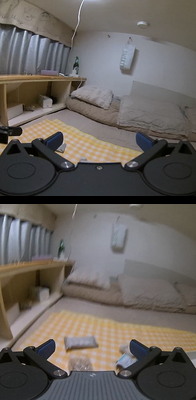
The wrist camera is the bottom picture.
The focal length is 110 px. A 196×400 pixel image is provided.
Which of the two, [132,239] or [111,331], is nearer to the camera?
[111,331]

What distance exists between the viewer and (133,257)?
1.186 metres

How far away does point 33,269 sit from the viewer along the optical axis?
1.572ft

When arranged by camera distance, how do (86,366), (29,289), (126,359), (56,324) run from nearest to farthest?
1. (86,366)
2. (126,359)
3. (56,324)
4. (29,289)

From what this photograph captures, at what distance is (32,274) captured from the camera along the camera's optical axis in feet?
2.682

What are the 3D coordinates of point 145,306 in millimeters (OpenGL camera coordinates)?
(425, -34, -934)

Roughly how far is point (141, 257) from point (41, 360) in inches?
53.60

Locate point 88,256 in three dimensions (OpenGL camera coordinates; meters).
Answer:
(-0.104, 0.519, -1.215)

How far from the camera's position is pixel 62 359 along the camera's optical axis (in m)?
0.349

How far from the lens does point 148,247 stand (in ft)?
3.704

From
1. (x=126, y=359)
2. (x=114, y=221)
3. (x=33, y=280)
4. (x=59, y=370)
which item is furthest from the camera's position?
(x=114, y=221)

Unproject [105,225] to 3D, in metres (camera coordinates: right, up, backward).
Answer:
(0.092, 0.886, -1.067)

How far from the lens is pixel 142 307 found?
3.070 feet

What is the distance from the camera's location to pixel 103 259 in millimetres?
1219

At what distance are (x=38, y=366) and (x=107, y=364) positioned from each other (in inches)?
14.65

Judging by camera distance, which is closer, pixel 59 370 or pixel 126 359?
pixel 59 370

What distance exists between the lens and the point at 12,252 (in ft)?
1.967

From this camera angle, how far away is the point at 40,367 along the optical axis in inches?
2.32

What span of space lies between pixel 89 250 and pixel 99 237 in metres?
0.195

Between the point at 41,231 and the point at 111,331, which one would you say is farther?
the point at 41,231

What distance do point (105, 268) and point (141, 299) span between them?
56.5cm

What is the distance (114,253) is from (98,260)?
0.197 m

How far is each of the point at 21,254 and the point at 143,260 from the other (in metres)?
1.250
